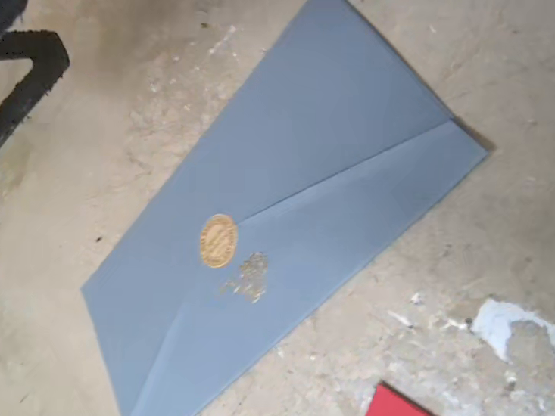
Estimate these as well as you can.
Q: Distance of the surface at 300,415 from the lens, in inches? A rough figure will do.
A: 8 in
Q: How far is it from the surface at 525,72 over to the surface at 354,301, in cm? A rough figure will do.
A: 10 cm
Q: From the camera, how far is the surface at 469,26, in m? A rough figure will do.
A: 0.20 m
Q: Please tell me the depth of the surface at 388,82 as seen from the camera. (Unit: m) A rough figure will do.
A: 0.21 m
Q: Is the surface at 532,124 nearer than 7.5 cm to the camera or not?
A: no
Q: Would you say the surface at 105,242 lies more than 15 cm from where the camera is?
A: yes
